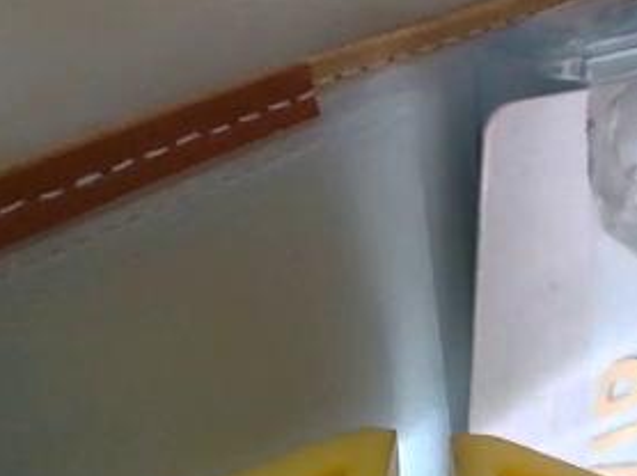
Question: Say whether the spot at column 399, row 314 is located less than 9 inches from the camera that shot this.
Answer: Yep

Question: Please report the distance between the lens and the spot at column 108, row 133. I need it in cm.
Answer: Estimated at 8.7 centimetres.

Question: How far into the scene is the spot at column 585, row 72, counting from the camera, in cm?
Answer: Depth: 8.5 centimetres.

